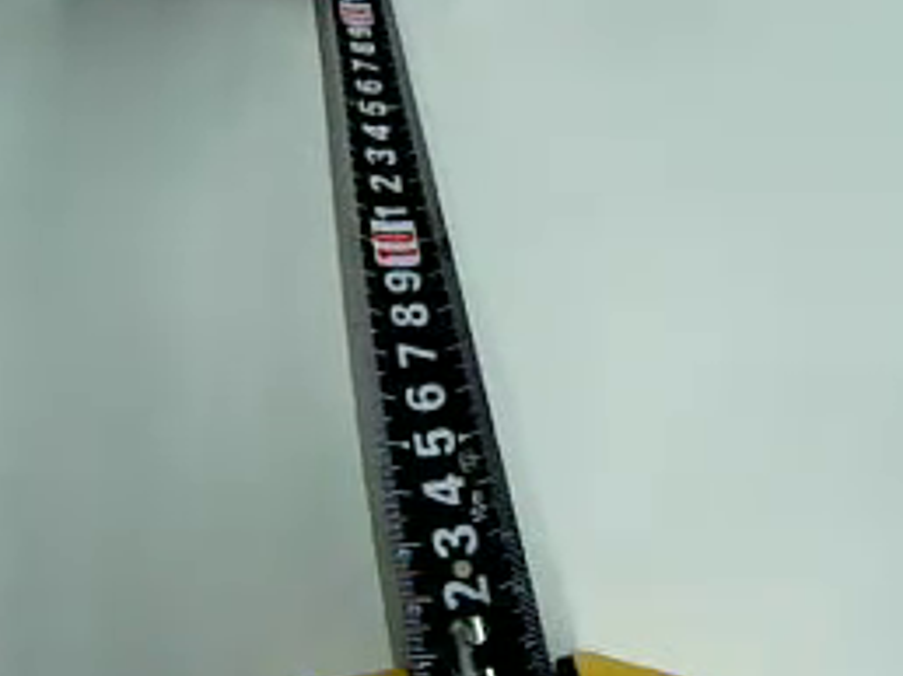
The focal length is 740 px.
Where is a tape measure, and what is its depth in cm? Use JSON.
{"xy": [470, 635], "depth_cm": 11.5}
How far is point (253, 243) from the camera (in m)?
0.180
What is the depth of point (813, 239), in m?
0.169
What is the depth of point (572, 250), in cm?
17.2
